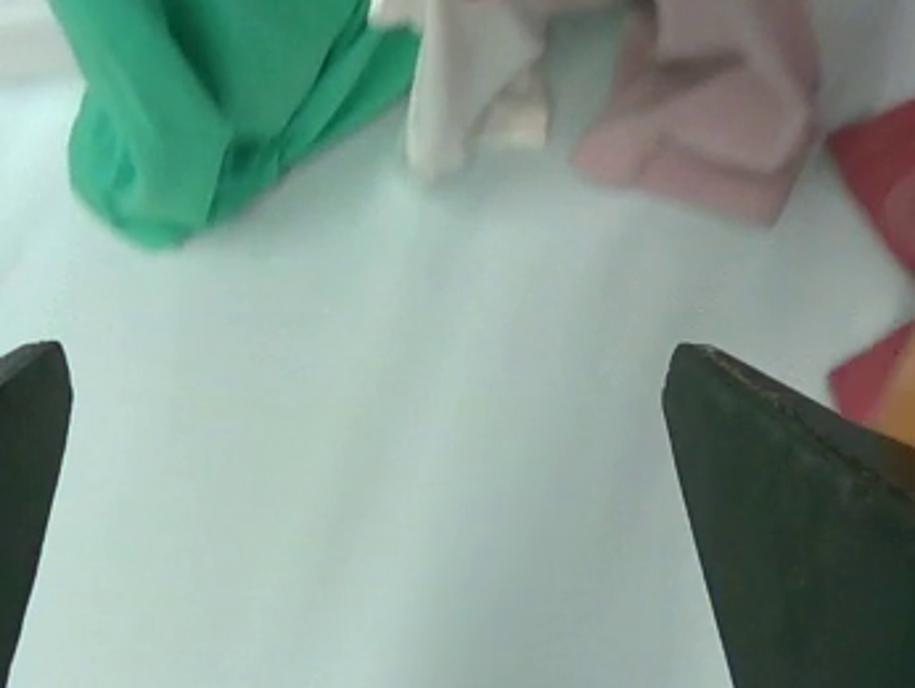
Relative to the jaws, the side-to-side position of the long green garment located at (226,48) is 7 centimeters to the left.
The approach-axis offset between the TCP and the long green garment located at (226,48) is 27 centimeters.
